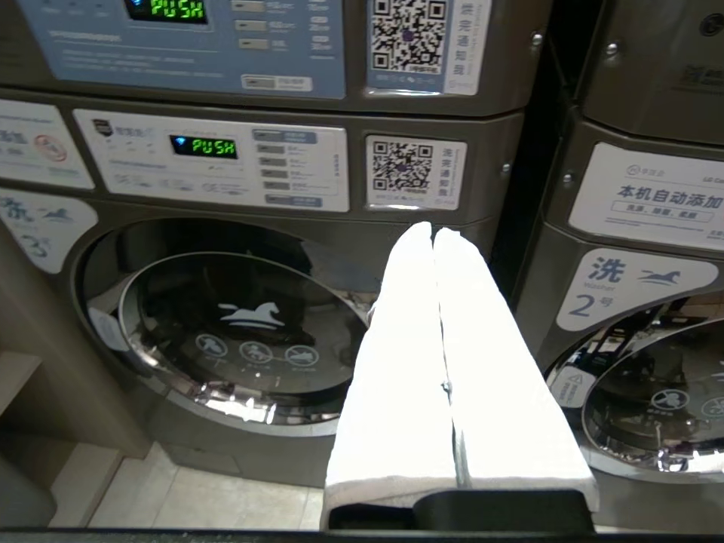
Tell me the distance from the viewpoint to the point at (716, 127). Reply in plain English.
The depth of the point at (716, 127) is 43.2 cm.
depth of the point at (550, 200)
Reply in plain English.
From the viewpoint of this photo, the point at (550, 200) is 56.3 cm away.
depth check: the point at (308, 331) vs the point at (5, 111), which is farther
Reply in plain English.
Seen from the camera, of the point at (308, 331) and the point at (5, 111) the further one is the point at (308, 331).
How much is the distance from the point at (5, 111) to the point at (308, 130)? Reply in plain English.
Taking depth into account, the point at (5, 111) and the point at (308, 130) are 33.4 cm apart.
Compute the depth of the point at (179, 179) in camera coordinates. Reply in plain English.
The estimated depth of the point at (179, 179) from the camera is 56.8 cm.
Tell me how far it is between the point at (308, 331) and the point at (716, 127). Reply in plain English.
In the real scene, the point at (308, 331) and the point at (716, 127) are separated by 58.6 cm, point to point.
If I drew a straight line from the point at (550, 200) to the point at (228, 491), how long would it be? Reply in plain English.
Straight-line distance, the point at (550, 200) to the point at (228, 491): 110.6 cm.
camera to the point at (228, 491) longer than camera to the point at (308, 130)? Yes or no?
yes
